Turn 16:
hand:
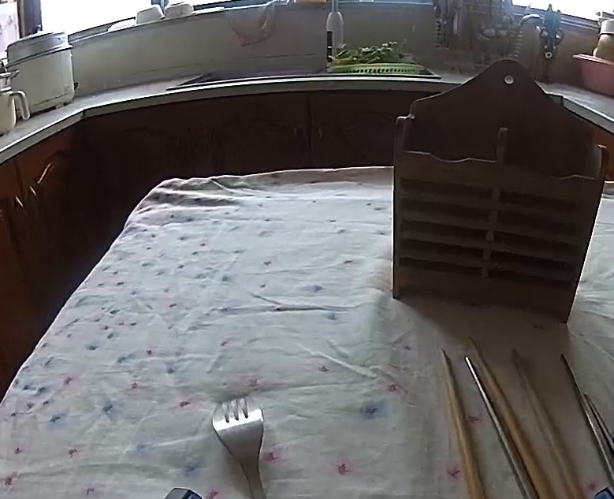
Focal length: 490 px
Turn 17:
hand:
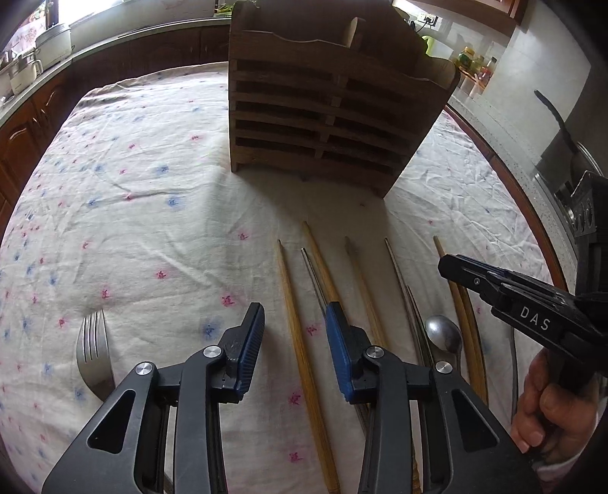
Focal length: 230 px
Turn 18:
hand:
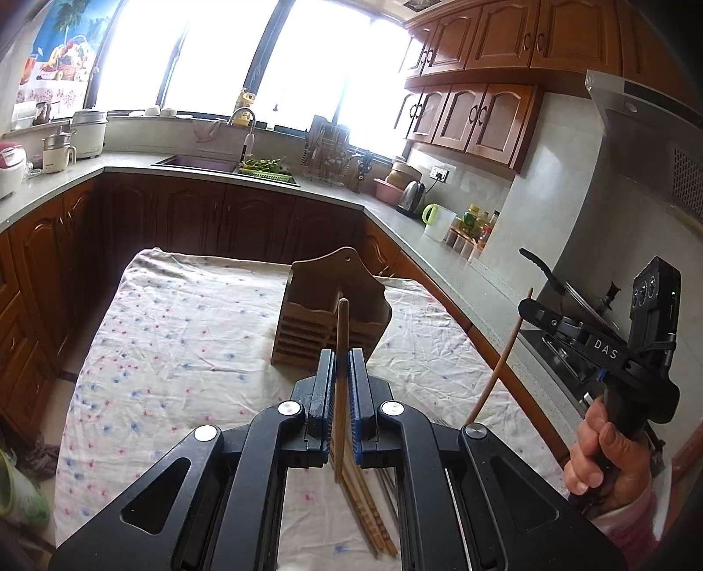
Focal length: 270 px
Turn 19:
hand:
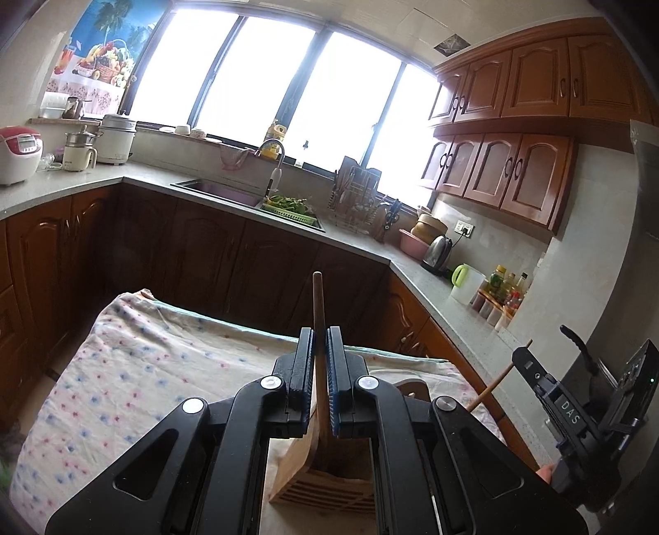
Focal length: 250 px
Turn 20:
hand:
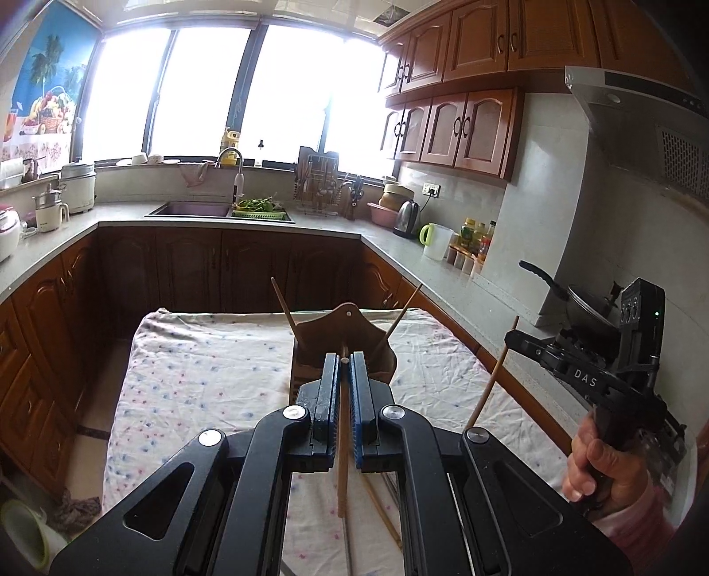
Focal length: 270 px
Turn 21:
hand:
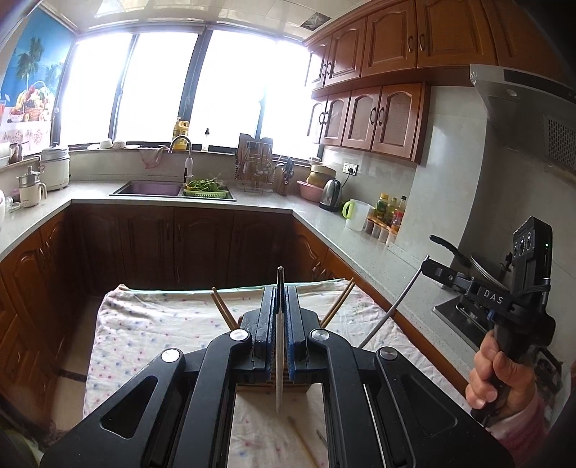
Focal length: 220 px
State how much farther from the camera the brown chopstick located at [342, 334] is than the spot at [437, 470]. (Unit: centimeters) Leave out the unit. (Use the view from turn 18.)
8
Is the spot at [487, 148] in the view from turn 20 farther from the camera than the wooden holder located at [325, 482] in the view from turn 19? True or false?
True
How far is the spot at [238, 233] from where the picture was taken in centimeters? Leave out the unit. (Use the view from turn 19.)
112
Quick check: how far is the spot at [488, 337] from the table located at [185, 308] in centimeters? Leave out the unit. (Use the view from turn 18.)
69
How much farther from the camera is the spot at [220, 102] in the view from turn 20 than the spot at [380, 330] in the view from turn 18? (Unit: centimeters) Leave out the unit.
110
